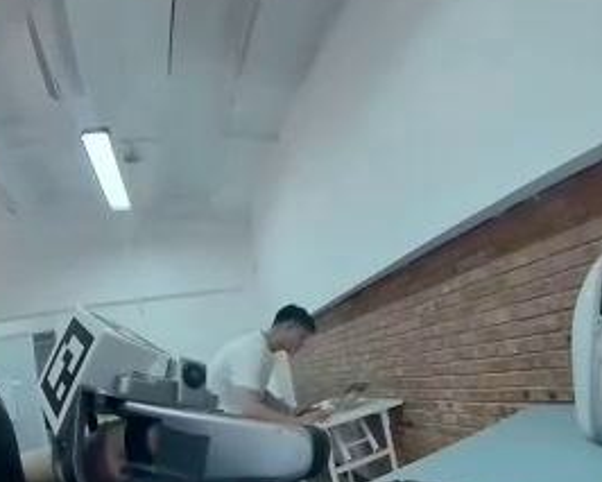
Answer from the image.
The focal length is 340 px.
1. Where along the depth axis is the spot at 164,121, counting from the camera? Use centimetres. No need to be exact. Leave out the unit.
289
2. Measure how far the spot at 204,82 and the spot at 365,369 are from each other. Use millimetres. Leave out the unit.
2322
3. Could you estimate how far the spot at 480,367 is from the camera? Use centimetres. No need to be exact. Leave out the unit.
111
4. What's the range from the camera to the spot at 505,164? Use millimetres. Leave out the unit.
886
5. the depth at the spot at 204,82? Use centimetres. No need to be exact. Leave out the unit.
257
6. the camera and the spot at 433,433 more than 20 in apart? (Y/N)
Y
